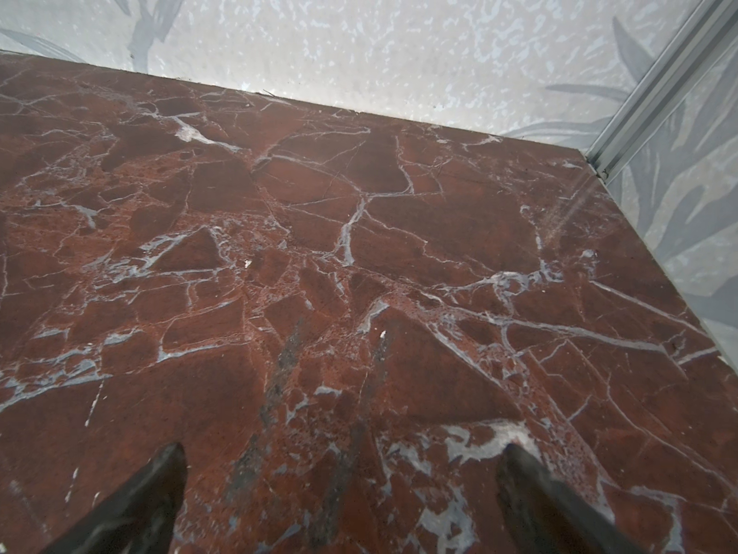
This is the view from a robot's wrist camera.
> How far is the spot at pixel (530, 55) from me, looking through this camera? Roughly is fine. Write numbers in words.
Fifteen inches
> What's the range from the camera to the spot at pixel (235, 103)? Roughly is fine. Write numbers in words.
Thirteen inches
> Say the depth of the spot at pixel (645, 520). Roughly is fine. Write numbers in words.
Seven inches
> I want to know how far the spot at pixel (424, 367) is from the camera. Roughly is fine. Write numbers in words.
Seven inches
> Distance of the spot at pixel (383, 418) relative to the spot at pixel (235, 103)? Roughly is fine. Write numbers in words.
Thirteen inches
